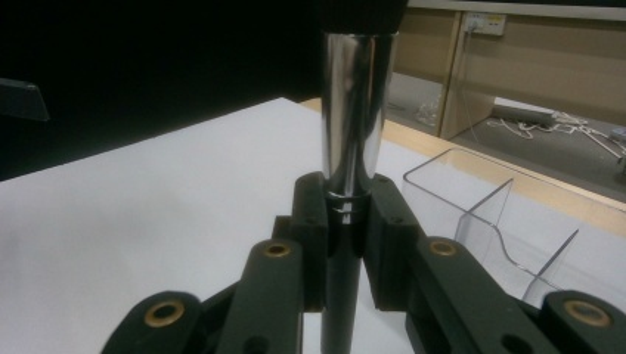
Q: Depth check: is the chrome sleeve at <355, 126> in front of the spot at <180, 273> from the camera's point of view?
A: Yes
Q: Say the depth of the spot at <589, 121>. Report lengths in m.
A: 1.770
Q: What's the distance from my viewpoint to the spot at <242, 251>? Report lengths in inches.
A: 11.3
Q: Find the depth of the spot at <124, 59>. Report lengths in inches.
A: 24.3
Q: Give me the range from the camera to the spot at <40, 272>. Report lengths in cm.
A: 27.5
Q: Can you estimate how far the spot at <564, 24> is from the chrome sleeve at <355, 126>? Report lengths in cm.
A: 148.3
